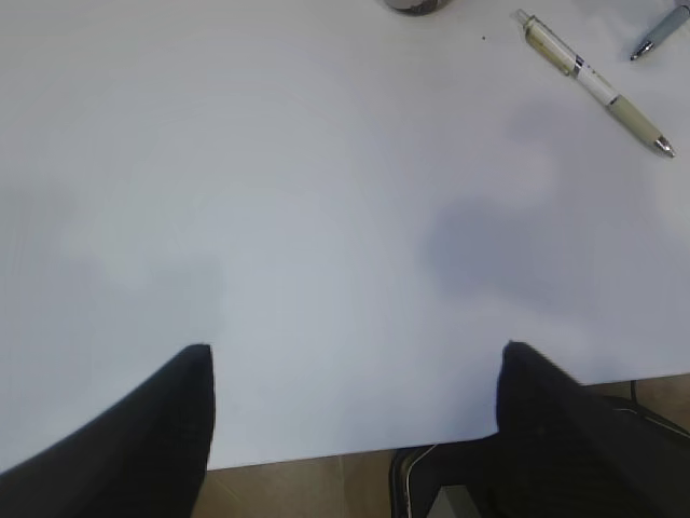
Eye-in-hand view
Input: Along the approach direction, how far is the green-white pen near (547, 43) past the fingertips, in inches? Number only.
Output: 12.1
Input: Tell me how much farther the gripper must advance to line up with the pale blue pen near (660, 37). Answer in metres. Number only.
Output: 0.306
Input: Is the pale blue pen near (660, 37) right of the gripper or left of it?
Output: right
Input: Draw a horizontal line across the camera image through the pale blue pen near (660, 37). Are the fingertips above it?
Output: no
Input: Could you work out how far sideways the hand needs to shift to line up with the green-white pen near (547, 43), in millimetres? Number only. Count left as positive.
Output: -140
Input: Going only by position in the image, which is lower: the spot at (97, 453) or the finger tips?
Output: the spot at (97, 453)
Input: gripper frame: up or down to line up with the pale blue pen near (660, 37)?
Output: up
